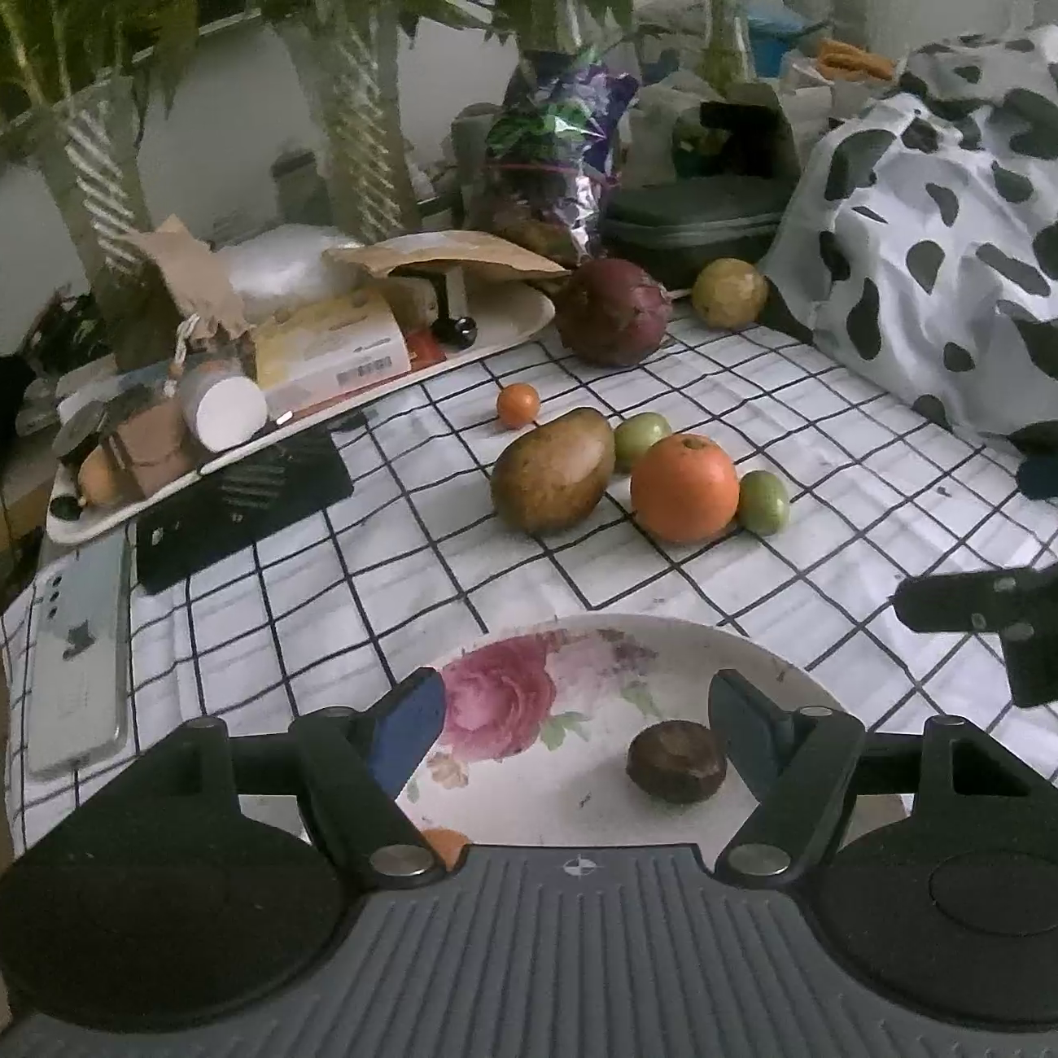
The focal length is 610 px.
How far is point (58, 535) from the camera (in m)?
0.306
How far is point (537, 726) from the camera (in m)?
0.225
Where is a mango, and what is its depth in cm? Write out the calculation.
Pixel: (555, 481)
Endpoints: (494, 506), (614, 446)
Size in pixels = √((614 - 494)² + (506 - 446)²) = 134 px
Physical size ≈ 6.8 cm
Distance = focal length · physical size / size in pixels = 610 · 6.8 / 134 = 31.0 cm
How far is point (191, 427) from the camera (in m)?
0.332
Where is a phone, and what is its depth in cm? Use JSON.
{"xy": [79, 644], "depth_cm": 25.6}
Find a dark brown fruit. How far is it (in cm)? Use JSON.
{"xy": [677, 762], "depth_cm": 19.1}
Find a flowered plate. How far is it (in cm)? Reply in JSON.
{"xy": [689, 652], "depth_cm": 22.5}
